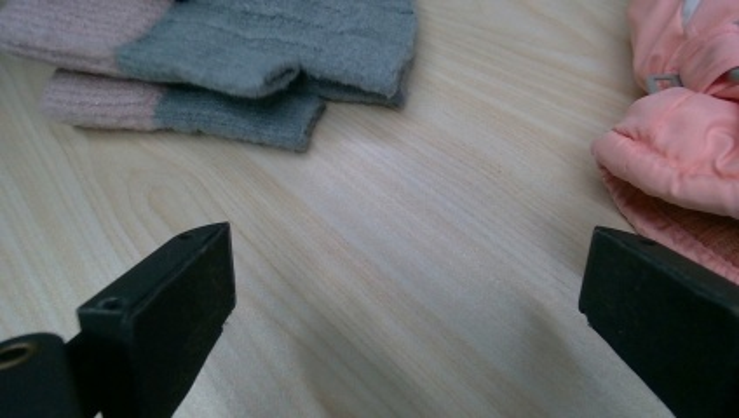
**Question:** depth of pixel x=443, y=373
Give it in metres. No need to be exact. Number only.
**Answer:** 0.11

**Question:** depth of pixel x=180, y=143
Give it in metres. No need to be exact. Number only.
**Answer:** 0.16

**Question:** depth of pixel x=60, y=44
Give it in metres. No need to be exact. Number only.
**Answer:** 0.15

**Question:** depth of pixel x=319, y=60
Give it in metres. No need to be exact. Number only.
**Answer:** 0.15

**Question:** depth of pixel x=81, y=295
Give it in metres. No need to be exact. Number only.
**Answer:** 0.13

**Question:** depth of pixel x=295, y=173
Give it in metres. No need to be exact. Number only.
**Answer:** 0.14

